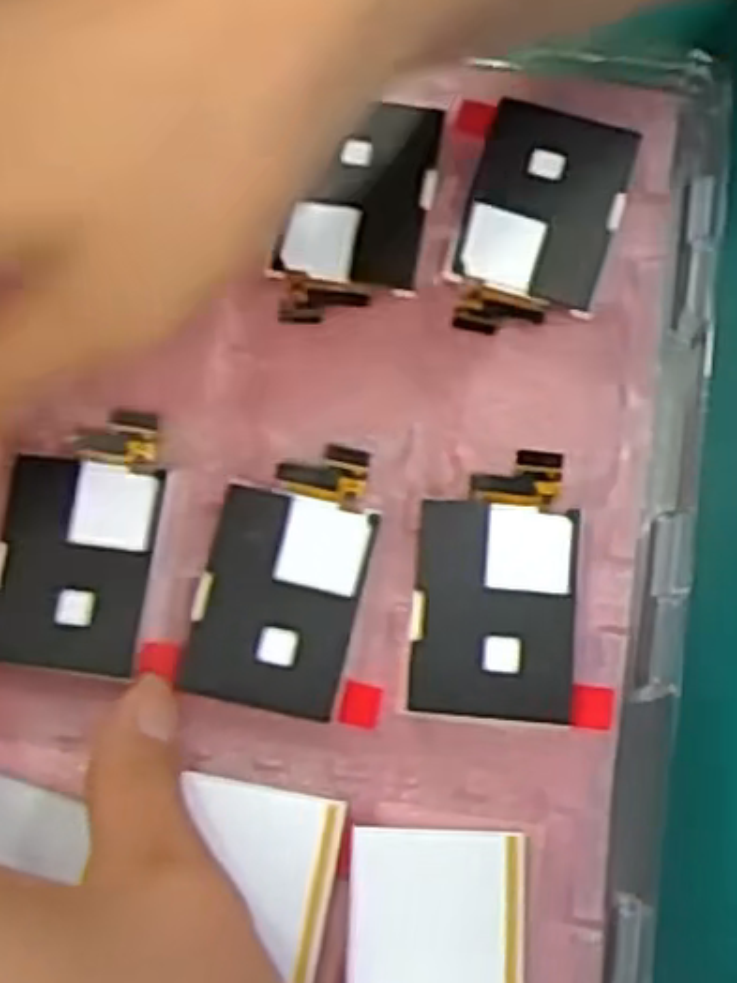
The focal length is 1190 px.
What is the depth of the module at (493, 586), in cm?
25.2
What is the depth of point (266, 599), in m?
0.253
